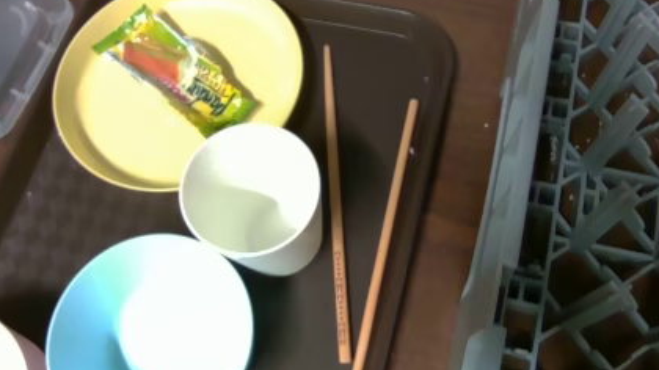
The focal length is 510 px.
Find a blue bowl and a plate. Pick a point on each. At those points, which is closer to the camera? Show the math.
Blue bowl: at (148, 339), depth ≈ 33.2 cm
Plate: at (131, 140), depth ≈ 37.6 cm
Compare the depths: 33.2 < 37.6
Closer: blue bowl
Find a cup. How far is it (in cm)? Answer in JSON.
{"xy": [250, 188], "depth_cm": 33.1}
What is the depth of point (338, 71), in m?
0.386
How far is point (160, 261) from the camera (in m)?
0.318
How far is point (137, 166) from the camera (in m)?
0.369
